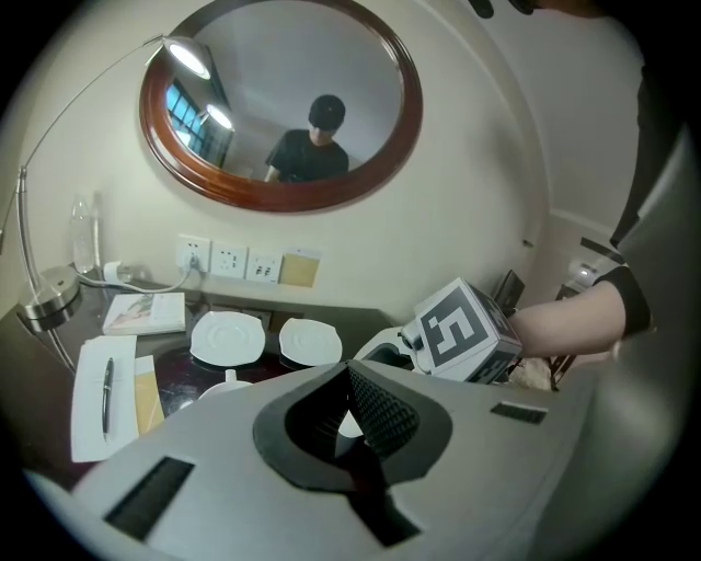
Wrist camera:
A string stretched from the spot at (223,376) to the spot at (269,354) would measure 9.5 centimetres.
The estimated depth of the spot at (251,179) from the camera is 31.3 centimetres.
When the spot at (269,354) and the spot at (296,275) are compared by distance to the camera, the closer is the spot at (269,354).
